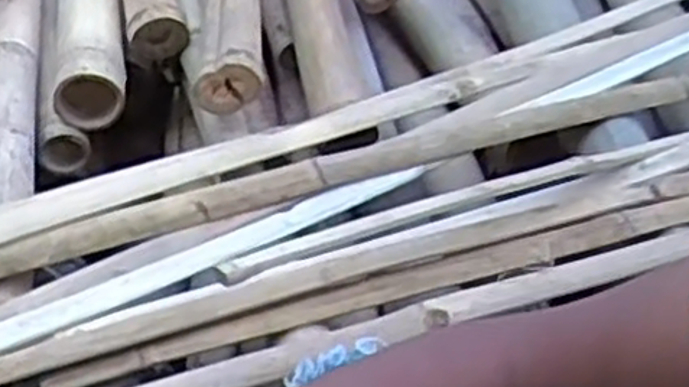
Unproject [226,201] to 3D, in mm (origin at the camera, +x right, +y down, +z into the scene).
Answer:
(-104, 7, 893)

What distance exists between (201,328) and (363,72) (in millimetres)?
378

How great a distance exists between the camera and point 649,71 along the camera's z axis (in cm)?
106.3

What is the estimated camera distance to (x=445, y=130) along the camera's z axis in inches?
38.44

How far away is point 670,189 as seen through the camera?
93.2 cm

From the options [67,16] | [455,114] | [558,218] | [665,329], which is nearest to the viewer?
[665,329]

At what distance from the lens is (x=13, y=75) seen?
1.027 metres

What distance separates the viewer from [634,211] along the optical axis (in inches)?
35.65

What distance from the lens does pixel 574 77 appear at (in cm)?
105.3

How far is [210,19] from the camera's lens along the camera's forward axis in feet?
3.335

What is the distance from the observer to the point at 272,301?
0.814 m

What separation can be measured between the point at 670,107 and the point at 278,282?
462 mm

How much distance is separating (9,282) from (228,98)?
26.7 centimetres

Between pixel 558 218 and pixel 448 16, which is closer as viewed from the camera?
pixel 558 218

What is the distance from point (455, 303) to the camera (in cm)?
83.3

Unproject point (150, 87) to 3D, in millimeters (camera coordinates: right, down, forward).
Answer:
(-237, -130, 1232)

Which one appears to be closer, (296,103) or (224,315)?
(224,315)

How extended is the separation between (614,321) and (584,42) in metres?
0.744

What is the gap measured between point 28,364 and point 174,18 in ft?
1.482

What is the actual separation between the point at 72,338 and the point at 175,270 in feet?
0.340

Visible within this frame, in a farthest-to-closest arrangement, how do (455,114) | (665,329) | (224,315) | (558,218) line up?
(455,114)
(558,218)
(224,315)
(665,329)

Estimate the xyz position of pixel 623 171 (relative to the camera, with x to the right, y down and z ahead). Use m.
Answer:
(0.252, -0.020, 0.937)

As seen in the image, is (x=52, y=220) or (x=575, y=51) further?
(x=575, y=51)
